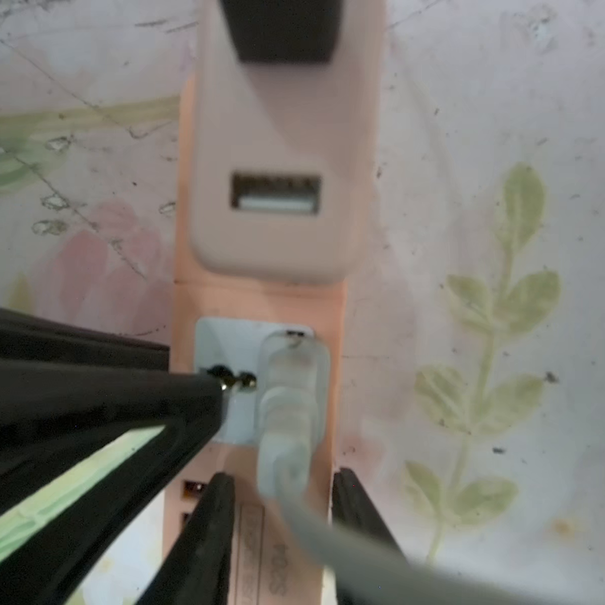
Looking through the wrist camera, the vertical separation between the gripper's forward line and the grey plug @ (293, 382) is 3.5 cm up.
The lateral move that lines the hand up with the grey plug @ (293, 382) is 0.3 cm right.
